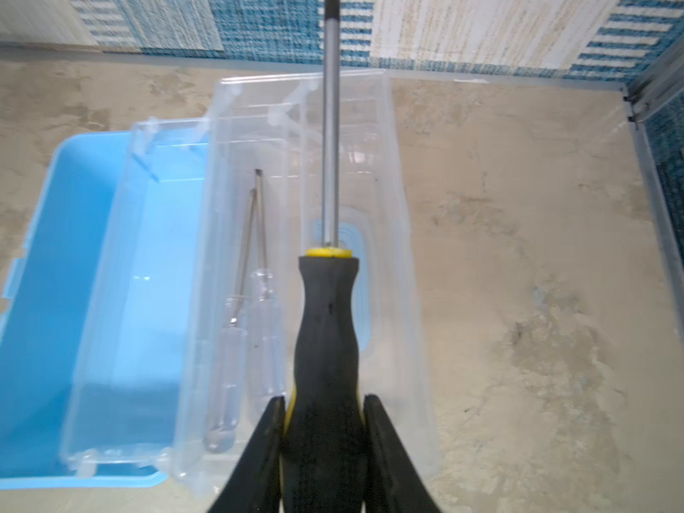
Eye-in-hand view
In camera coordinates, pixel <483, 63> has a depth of 0.393 metres.
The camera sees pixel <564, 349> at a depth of 0.277 metres.
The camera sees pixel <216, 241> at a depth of 0.174 metres.
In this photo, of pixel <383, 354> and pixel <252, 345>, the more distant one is pixel <383, 354>.
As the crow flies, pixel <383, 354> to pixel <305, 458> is 0.212 metres.
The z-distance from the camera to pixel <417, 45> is 0.380 metres.
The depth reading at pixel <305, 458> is 0.069 metres.
